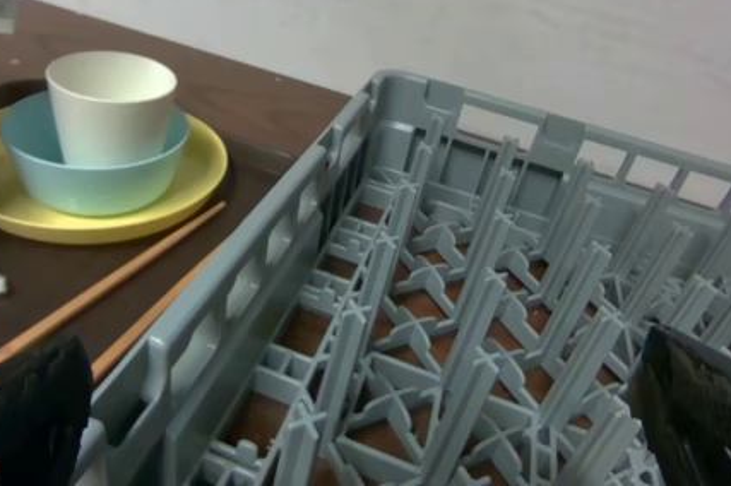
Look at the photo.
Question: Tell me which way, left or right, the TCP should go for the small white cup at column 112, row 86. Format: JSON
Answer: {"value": "left"}

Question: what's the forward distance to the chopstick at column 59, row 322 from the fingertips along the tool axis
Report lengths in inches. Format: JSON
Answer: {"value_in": 6.2}

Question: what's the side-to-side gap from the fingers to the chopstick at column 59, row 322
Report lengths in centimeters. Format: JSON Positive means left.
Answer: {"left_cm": 15.4}

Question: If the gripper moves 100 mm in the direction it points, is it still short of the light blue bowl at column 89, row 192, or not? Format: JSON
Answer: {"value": true}

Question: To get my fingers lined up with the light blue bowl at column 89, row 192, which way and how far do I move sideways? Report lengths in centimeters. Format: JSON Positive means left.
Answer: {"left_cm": 16.5}

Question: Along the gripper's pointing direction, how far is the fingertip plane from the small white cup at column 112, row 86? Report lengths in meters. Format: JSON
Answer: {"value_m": 0.287}

